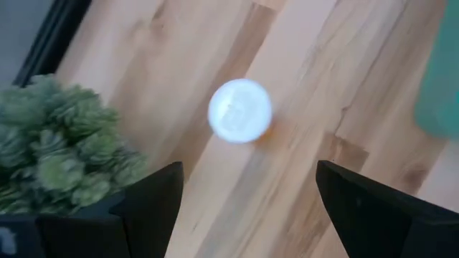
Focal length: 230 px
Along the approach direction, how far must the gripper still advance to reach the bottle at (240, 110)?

6.7 centimeters.

